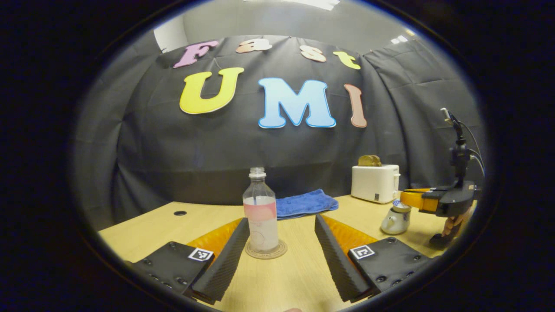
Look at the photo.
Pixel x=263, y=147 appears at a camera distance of 0.595 metres.
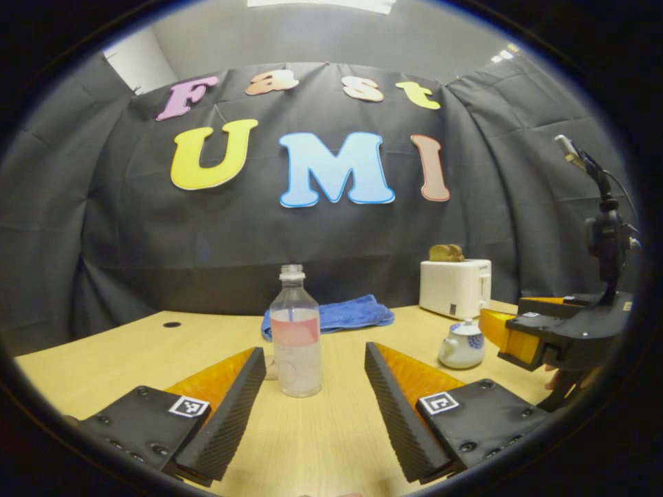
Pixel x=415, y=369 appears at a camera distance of 0.102 metres.
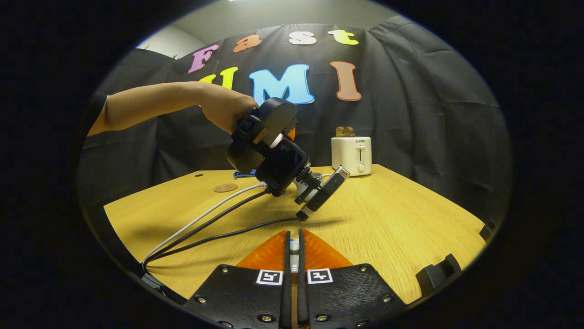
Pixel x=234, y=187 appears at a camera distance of 0.507 metres.
